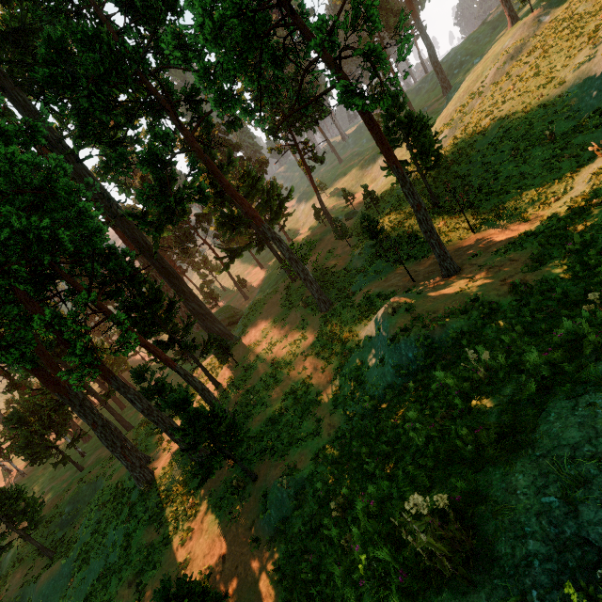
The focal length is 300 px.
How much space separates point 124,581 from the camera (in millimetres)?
14156

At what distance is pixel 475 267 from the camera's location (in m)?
14.3

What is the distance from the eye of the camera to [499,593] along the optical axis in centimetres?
238

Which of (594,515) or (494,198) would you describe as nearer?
(594,515)

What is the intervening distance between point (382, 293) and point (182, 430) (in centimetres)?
1383

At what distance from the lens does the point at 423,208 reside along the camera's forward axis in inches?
563

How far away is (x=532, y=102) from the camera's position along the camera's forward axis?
782 inches

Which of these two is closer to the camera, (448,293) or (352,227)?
(448,293)

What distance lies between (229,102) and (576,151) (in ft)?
56.7

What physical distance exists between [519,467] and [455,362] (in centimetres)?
810

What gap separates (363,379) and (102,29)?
25.6m

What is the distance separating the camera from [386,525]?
15.0ft

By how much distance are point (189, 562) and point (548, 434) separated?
1610 centimetres

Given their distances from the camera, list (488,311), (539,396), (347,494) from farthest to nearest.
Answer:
(488,311) > (347,494) > (539,396)

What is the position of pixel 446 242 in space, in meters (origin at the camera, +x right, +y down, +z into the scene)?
(9.17, -3.71, 18.98)

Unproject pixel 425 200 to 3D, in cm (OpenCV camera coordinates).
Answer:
(1007, -810, 2433)

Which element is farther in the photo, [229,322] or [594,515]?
[229,322]

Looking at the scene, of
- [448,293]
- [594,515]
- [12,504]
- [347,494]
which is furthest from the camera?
[12,504]

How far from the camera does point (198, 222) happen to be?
42875 millimetres

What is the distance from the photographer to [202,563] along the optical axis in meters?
13.0

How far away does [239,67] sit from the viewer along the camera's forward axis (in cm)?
1245

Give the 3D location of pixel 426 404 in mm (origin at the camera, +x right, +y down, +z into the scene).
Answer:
(3719, 3078, 8914)

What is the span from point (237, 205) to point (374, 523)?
3167 centimetres
